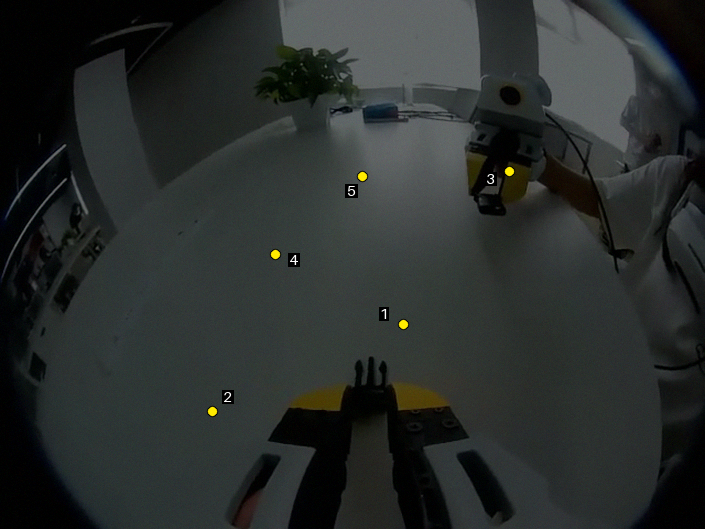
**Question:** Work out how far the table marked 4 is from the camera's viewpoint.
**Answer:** 0.228 m.

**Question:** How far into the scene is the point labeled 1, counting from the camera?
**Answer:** 0.159 m.

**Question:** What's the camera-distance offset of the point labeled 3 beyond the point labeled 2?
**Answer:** 0.062 m.

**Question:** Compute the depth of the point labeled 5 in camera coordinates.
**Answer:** 0.339 m.

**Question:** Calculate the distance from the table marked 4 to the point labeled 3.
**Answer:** 0.254 m.

